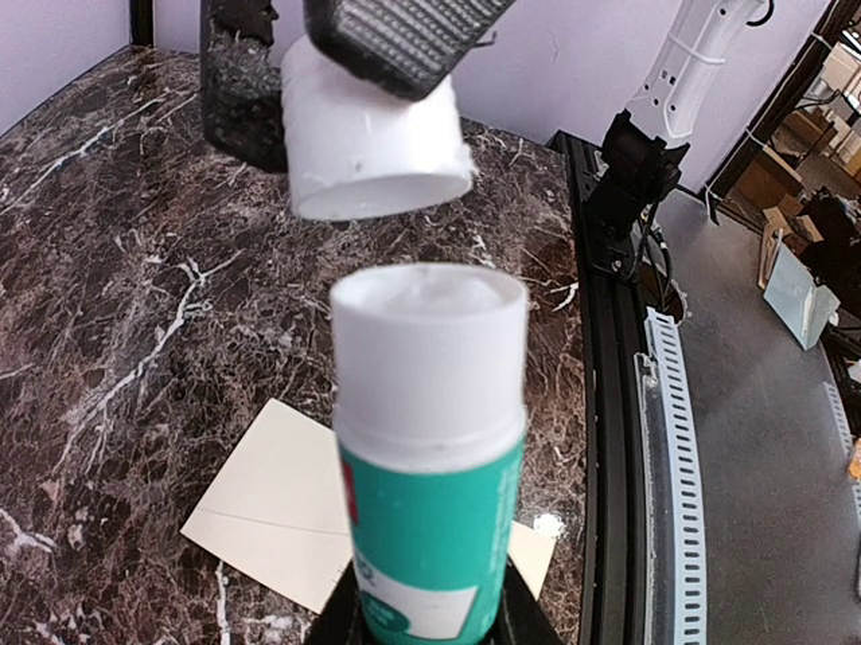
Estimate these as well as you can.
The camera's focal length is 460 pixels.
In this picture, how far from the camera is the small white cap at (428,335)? 4.1 cm
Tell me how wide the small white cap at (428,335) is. 1.9 cm
